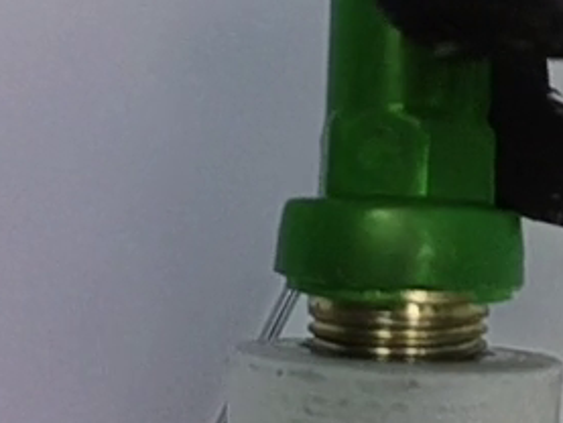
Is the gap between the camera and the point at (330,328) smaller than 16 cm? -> yes
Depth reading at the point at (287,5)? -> about 60.4 cm
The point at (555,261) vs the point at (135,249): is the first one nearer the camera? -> yes
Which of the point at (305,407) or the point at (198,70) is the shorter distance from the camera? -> the point at (305,407)
